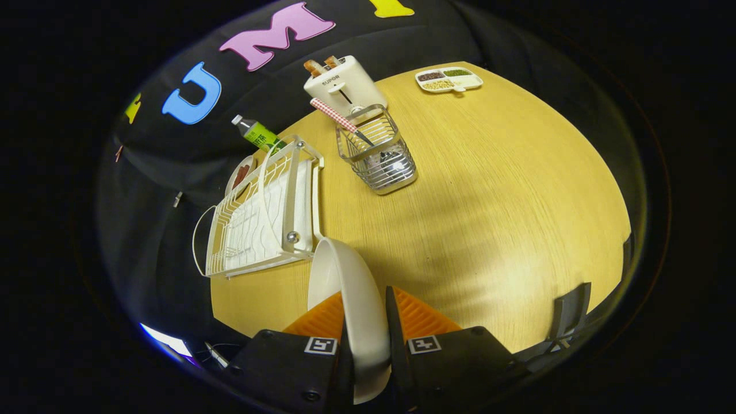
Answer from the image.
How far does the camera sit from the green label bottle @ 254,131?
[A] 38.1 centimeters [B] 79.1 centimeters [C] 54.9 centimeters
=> [A]
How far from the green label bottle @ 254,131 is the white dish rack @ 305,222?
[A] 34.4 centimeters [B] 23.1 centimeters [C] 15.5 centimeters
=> [A]
